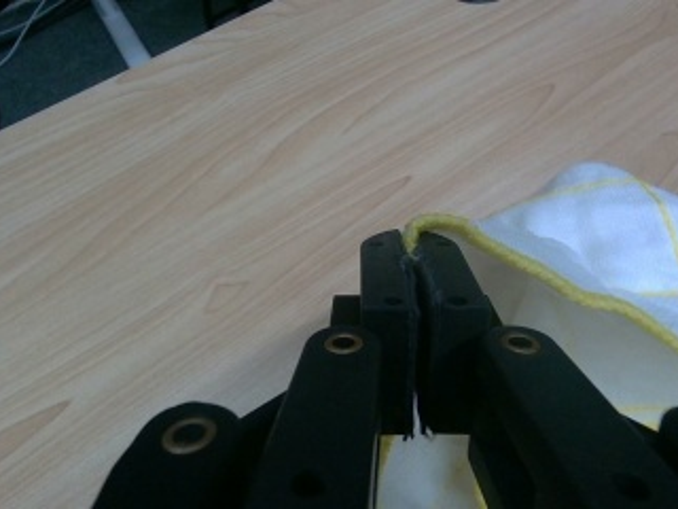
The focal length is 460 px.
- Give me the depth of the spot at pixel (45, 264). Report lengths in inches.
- ~9.1 in
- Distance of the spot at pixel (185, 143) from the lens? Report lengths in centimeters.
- ~26.2 cm
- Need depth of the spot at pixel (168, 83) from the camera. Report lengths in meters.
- ~0.293 m
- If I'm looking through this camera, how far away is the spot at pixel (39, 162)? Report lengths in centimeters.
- ~27.3 cm
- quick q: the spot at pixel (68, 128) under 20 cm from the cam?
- no
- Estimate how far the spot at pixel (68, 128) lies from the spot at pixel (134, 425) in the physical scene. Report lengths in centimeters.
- ~19.5 cm
